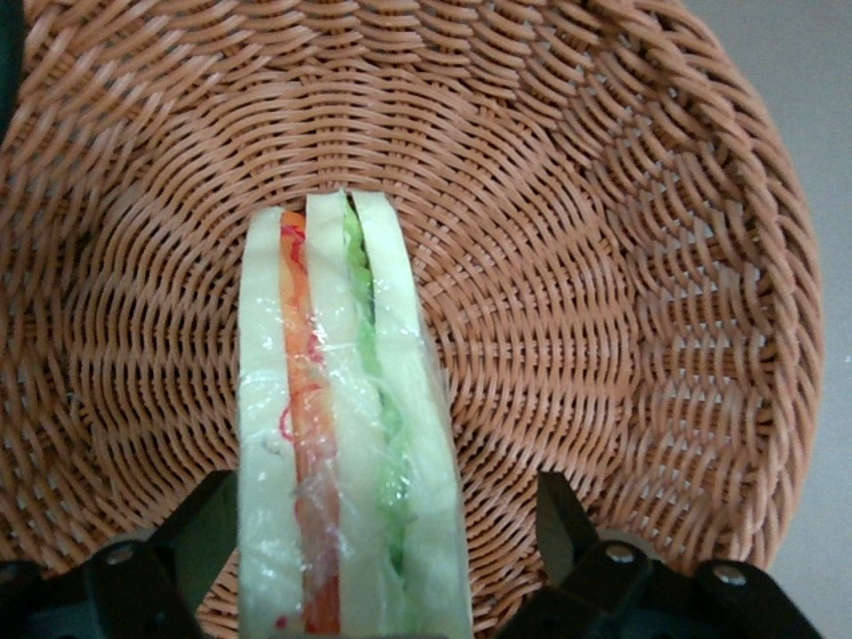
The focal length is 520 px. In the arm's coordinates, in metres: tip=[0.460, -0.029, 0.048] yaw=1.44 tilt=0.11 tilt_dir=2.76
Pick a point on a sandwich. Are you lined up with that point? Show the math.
Sandwich: at (340, 400)
Going straight down, the gripper lands at: (391, 491)
Gap right in the image ≈ -0.010 m
Gap up in the image ≈ 0.037 m
Image right, in the arm's axes = (cos(yaw), sin(yaw)) = (cos(1.44), sin(1.44)) = (0.130, 0.991)
Image up, in the arm's axes = (-sin(yaw), cos(yaw)) = (-0.991, 0.130)
Move = gap right · image right + gap up · image up = -0.010 · (0.130, 0.991) + 0.037 · (-0.991, 0.130) = (-0.038, -0.005) m
Goal = tip + move = (0.460, -0.029) + (-0.038, -0.005) = (0.422, -0.034) m
Length of the move = √((-0.038)² + (-0.005)²) = 0.038 m
Lined up (within 0.02 m)? 0.038 ≥ 0.02, so no
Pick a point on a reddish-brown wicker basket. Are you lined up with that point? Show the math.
Reddish-brown wicker basket: at (599, 266)
Going straight down, the gripper lands at: (391, 491)
Gap right in the image ≈ 0.077 m
Gap up in the image ≈ 0.072 m
Image right, in the arm's axes = (cos(yaw), sin(yaw)) = (cos(1.44), sin(1.44)) = (0.130, 0.991)
Image up, in the arm's axes = (-sin(yaw), cos(yaw)) = (-0.991, 0.130)
Move = gap right · image right + gap up · image up = 0.077 · (0.130, 0.991) + 0.072 · (-0.991, 0.130) = (-0.061, 0.086) m
Goal = tip + move = (0.460, -0.029) + (-0.061, 0.086) = (0.399, 0.057) m
Length of the move = √((-0.061)² + 0.086²) = 0.105 m
Lined up (within 0.02 m)? 0.105 ≥ 0.02, so no
